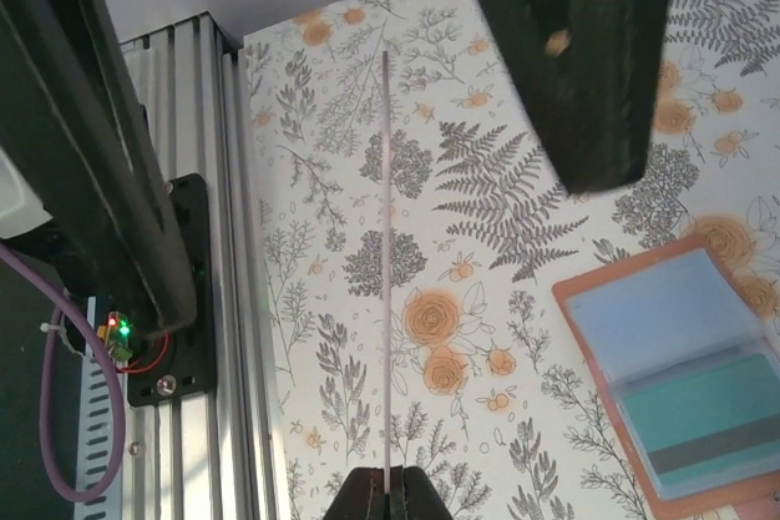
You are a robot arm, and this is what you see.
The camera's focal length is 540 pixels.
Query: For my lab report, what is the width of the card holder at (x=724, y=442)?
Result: 101 mm.
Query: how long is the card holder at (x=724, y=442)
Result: 157 mm.
